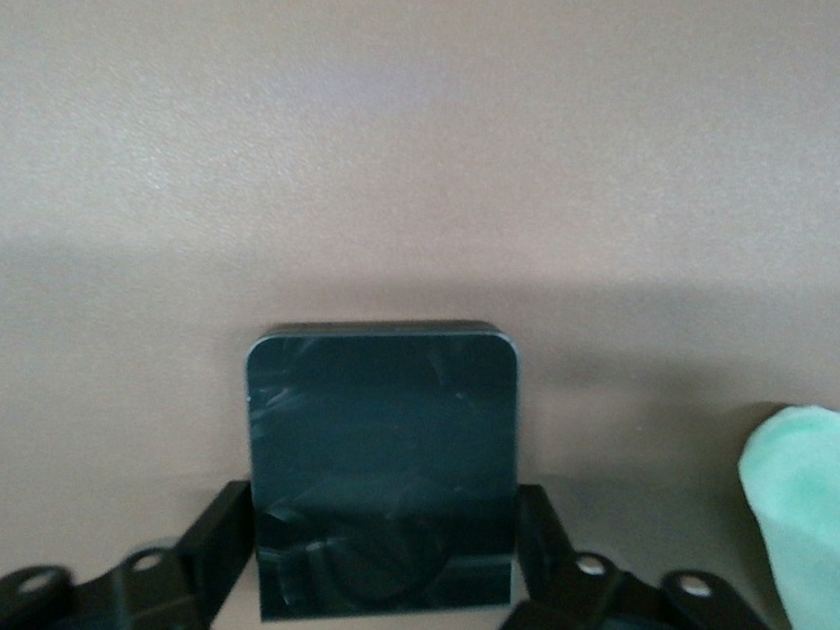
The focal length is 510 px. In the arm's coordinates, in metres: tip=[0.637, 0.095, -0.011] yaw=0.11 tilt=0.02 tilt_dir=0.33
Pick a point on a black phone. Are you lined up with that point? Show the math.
Black phone: at (381, 448)
Going straight down, the gripper lands at: (389, 501)
Offset right in the image ≈ -0.001 m
Offset up in the image ≈ 0.028 m
Image right, in the arm's axes = (cos(yaw), sin(yaw)) = (cos(0.11), sin(0.11)) = (0.994, 0.110)
Image up, in the arm's axes = (-sin(yaw), cos(yaw)) = (-0.110, 0.994)
Move = offset right · image right + offset up · image up = -0.001 · (0.994, 0.110) + 0.028 · (-0.110, 0.994) = (-0.004, 0.028) m
Goal = tip + move = (0.637, 0.095) + (-0.004, 0.028) = (0.633, 0.123) m
Distance to move = √((-0.004)² + 0.028²) = 0.028 m
Lined up (within 0.02 m)? 0.028 ≥ 0.02, so no
